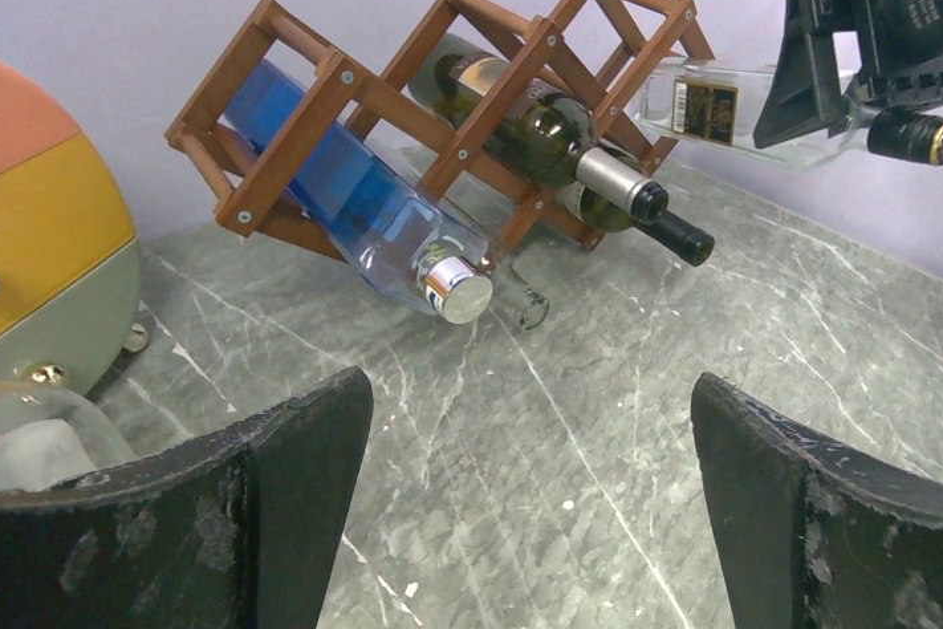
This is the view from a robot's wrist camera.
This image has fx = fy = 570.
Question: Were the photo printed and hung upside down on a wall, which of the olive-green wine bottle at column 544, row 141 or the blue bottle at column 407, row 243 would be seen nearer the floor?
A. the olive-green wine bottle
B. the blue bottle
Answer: A

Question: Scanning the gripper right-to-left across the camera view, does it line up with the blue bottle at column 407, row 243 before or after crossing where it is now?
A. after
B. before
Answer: A

